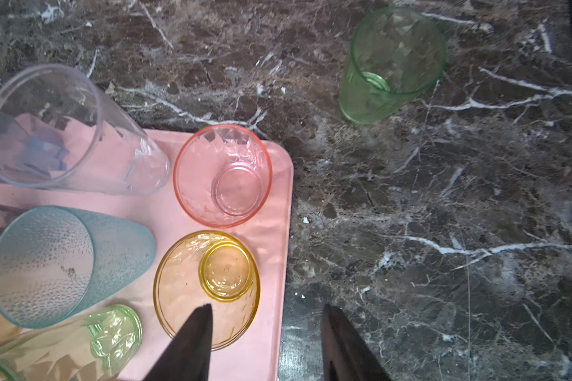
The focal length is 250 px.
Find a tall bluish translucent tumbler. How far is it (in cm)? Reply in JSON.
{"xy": [99, 249], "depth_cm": 17.9}
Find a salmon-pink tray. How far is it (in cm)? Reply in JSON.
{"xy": [242, 364], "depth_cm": 26.3}
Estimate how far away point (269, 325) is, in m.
0.268
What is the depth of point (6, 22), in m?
0.352
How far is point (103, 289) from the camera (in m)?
0.191
